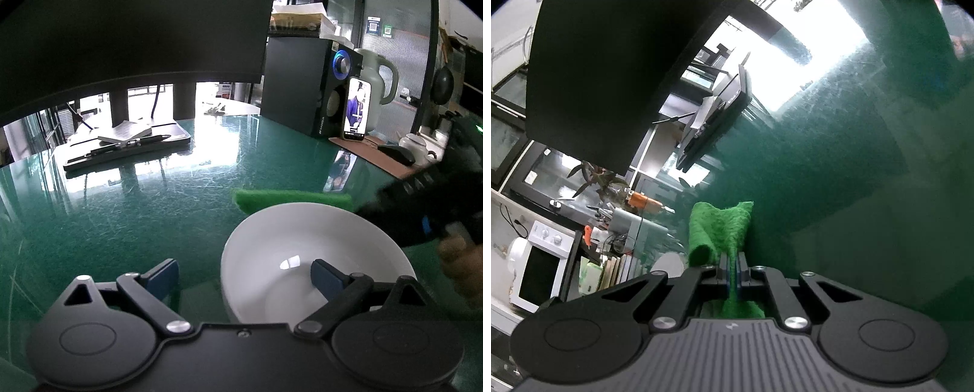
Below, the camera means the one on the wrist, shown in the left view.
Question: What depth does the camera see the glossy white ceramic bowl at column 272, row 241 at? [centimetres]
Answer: 13.8cm

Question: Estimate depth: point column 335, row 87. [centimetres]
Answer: 39.9cm

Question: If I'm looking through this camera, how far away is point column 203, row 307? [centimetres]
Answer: 13.3cm

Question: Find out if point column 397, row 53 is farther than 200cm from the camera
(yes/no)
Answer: no

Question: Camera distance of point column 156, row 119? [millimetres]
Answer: 422mm

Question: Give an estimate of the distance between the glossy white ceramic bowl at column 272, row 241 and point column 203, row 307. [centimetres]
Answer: 6.2cm

